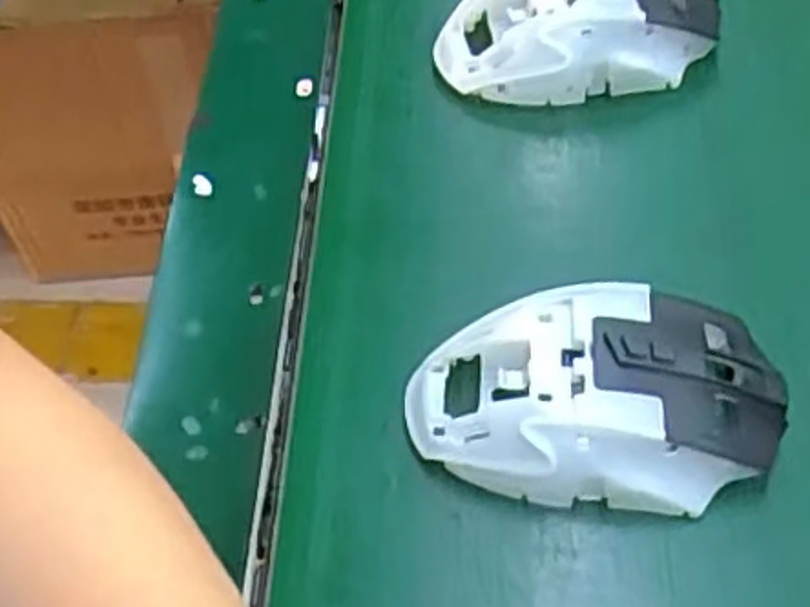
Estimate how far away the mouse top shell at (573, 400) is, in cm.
33.2
